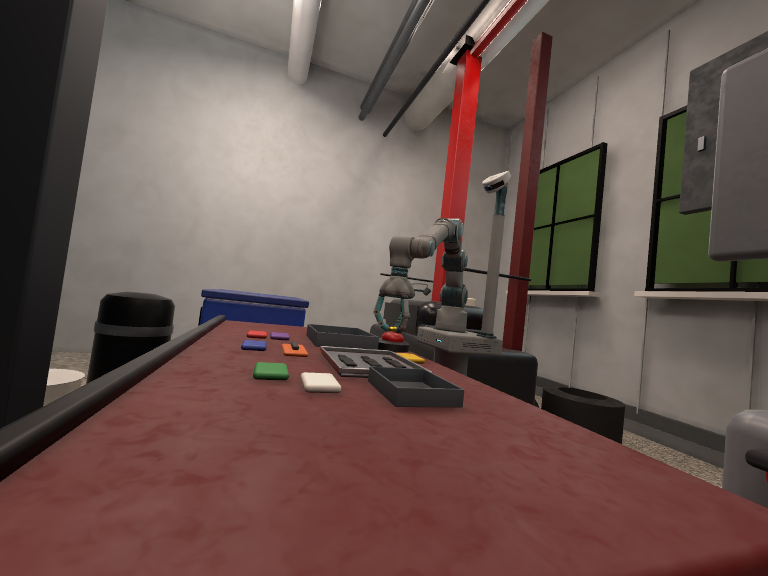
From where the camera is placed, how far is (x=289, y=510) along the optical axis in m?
0.24

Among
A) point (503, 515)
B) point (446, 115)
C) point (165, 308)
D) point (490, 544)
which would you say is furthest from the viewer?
point (446, 115)

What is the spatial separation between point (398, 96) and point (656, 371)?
16.418ft

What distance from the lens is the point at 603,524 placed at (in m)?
0.27

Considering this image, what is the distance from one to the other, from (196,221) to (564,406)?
4625mm

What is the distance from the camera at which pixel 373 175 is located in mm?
5167

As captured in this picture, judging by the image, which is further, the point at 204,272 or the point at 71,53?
the point at 204,272

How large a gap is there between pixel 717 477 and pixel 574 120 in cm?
426.9

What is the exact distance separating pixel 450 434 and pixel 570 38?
514.9 centimetres

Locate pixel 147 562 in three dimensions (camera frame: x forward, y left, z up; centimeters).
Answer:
(18.2, 12.9, -15.0)

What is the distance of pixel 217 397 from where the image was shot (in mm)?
459

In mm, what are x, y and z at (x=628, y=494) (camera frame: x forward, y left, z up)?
(321, -235, -199)

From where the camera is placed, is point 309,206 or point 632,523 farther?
point 309,206

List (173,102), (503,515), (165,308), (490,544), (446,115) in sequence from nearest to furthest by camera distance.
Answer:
(490,544)
(503,515)
(165,308)
(173,102)
(446,115)

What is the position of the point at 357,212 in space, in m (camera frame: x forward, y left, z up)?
(5.081, 0.404, 1.150)

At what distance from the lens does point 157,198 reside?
4230mm

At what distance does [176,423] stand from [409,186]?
534.7cm

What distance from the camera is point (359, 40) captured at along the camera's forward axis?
4332 millimetres

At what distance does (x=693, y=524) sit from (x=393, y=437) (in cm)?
27.5

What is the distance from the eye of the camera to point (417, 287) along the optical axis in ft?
17.73

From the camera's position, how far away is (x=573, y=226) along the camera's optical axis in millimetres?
4234

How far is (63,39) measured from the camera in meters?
1.17
